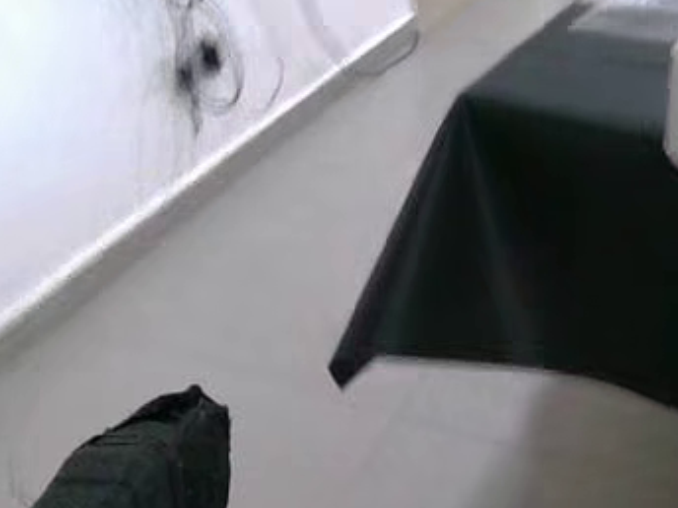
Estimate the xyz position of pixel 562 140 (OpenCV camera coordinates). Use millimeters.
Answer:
(80, -40, 283)

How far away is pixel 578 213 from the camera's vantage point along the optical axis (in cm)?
28.5

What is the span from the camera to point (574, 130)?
28.3cm

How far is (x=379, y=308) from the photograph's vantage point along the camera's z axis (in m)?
0.322

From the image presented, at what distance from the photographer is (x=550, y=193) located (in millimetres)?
290

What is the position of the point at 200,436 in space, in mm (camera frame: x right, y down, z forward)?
(-16, 21, 94)

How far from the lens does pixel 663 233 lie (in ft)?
0.875

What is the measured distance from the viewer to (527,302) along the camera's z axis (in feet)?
1.016

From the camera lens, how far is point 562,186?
286 mm

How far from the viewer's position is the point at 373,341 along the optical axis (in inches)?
12.72

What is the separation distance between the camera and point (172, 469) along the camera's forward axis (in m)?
0.084

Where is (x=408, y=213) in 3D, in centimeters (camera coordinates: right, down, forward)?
(2.8, -1.6, 32.0)
